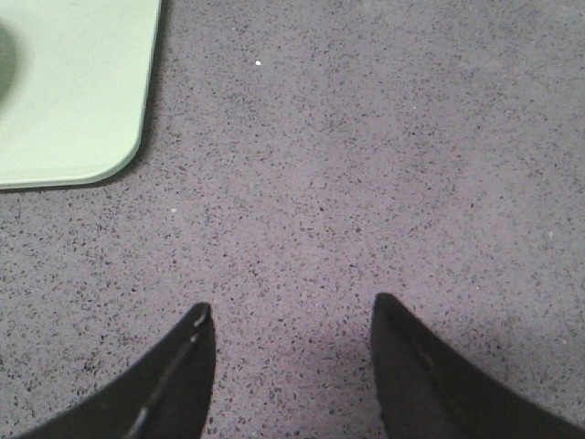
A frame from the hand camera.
Please identify which of the surface at [481, 367] and the surface at [90, 258] is nearest the camera.
Answer:
surface at [481, 367]
Please identify which of the surface at [109, 348] and the surface at [569, 153] is nearest the camera.
Answer:
surface at [109, 348]
Please identify which of the surface at [201, 114] and the surface at [131, 420] is nearest the camera.
Answer:
surface at [131, 420]
Say the depth of the surface at [17, 115]. In centimeters, please.
Answer:
33.5
Tell me how far it is between the surface at [131, 420] and the surface at [569, 153]. In centimeters, please.
Answer:
32.1
